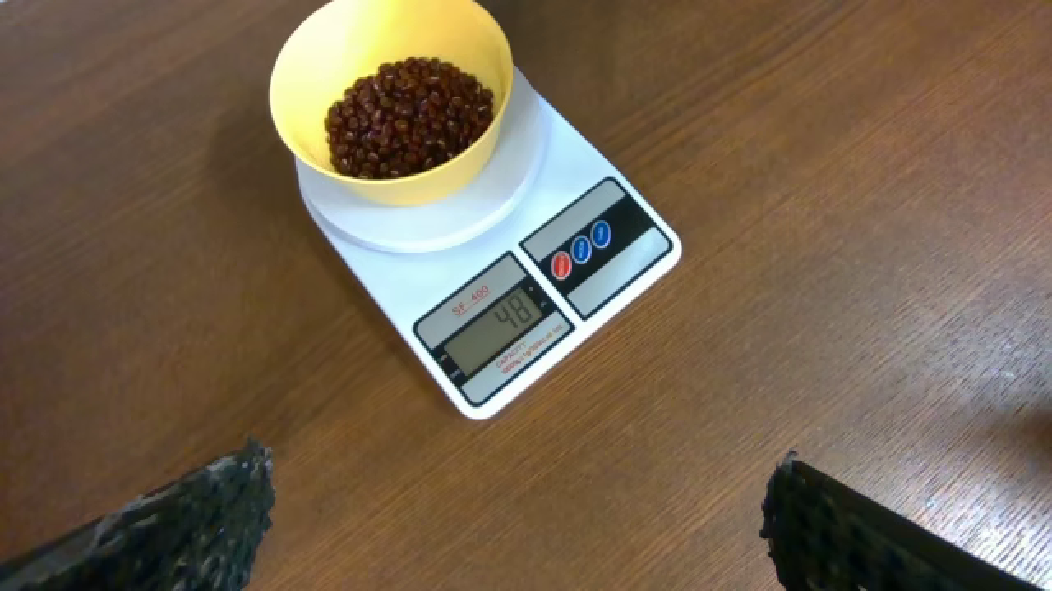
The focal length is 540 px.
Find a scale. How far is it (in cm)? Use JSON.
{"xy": [498, 270], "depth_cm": 29.0}
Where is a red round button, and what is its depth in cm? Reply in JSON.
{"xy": [561, 261], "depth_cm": 29.3}
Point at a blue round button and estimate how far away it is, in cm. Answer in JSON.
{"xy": [600, 229], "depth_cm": 29.8}
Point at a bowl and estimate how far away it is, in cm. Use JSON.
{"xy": [359, 33], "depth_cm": 28.9}
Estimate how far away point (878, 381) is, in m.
0.284
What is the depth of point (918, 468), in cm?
27.0
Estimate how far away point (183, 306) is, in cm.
31.6
